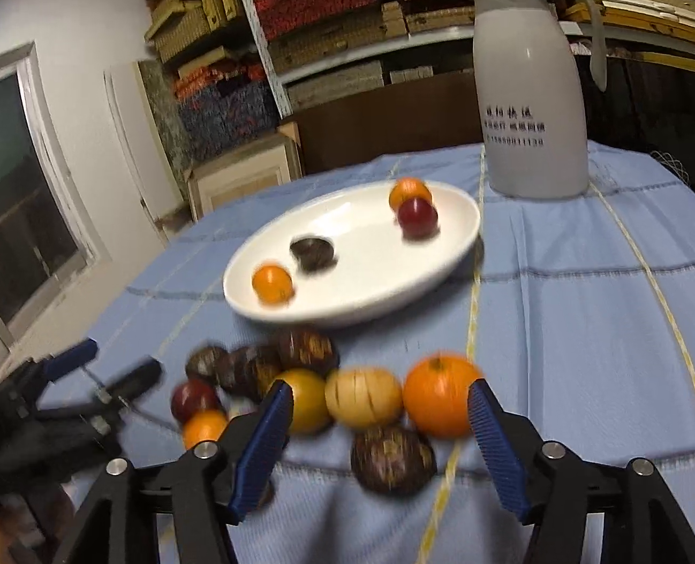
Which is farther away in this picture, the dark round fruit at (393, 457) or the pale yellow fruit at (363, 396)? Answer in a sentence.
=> Ranking the dark round fruit at (393, 457) and the pale yellow fruit at (363, 396) by depth, the farther comes out as the pale yellow fruit.
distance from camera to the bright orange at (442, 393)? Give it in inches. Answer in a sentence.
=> The camera sees the bright orange at (442, 393) at a depth of 5.6 in.
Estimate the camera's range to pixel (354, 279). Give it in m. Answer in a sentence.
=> Pixel (354, 279) lies at roughly 0.300 m from the camera.
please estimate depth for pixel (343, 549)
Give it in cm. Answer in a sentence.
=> The camera is separated from pixel (343, 549) by 11.9 cm.
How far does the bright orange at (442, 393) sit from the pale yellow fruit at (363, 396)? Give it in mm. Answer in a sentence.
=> distance from the pale yellow fruit at (363, 396) to the bright orange at (442, 393) is roughly 39 mm
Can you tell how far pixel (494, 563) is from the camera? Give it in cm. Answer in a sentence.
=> Measured from the camera, pixel (494, 563) is 9.1 cm away.
